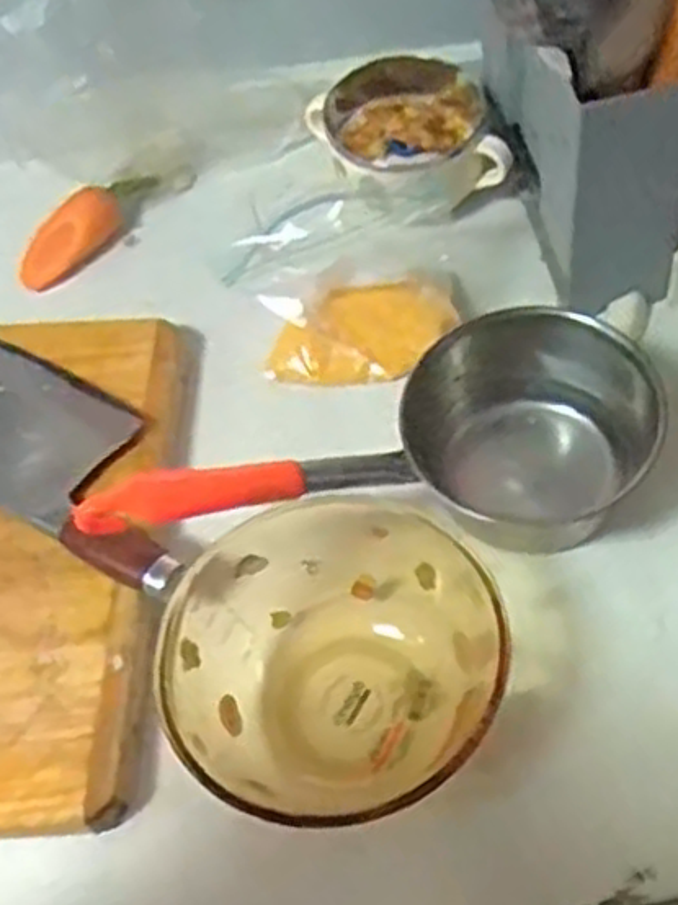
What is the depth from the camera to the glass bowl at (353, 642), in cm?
57.6
